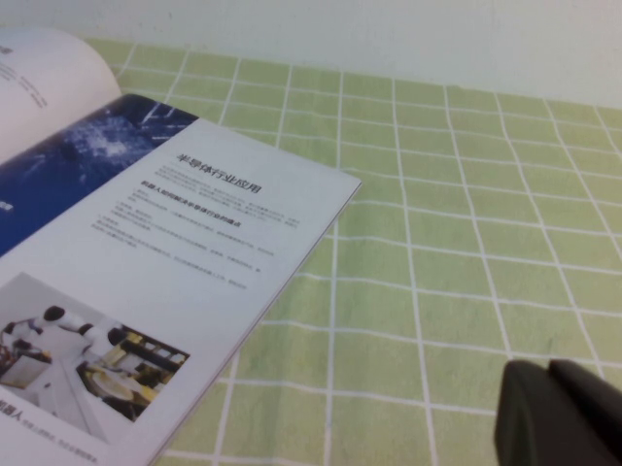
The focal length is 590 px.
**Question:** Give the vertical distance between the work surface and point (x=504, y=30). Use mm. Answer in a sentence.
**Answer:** Its height is 59 mm.

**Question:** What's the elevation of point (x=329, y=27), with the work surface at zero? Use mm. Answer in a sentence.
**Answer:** Its height is 38 mm.

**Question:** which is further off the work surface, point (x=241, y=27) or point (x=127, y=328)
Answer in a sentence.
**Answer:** It's point (x=241, y=27).

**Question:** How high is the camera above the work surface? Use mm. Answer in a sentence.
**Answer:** It's 237 mm up.

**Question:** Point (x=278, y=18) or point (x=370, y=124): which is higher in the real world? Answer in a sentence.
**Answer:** It's point (x=278, y=18).

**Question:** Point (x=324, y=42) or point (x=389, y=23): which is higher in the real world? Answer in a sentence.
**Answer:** It's point (x=389, y=23).

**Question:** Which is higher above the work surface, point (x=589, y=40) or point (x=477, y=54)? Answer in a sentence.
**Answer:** Point (x=589, y=40) is higher.

